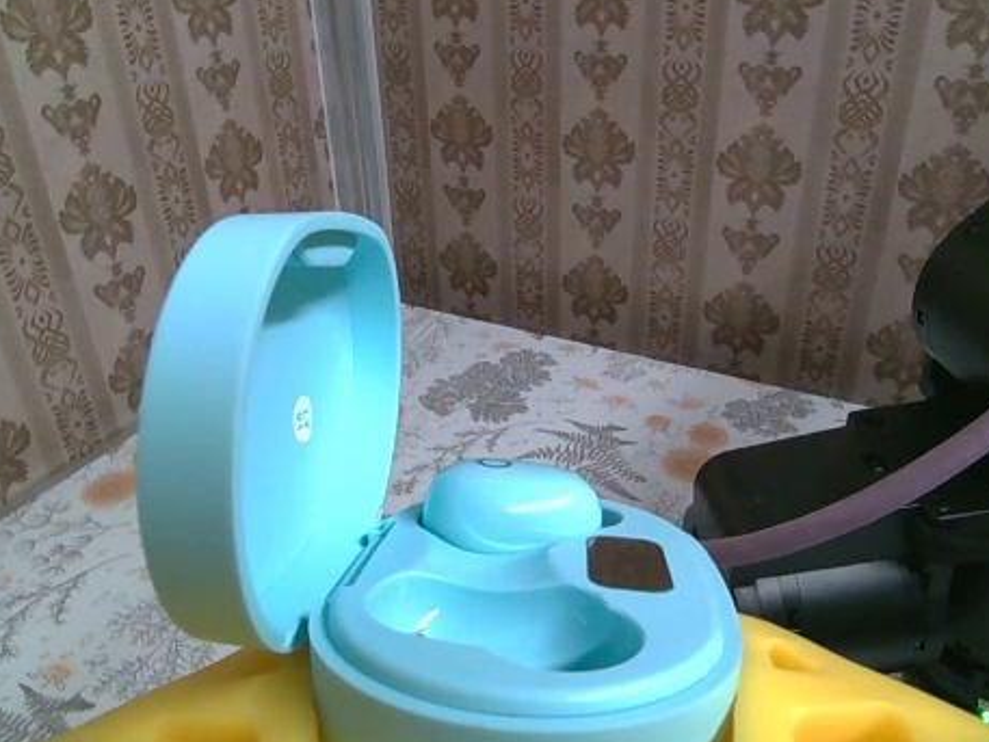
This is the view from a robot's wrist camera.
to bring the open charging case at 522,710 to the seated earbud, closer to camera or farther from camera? farther
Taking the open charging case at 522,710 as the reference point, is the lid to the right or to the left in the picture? left
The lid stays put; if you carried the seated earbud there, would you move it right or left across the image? left
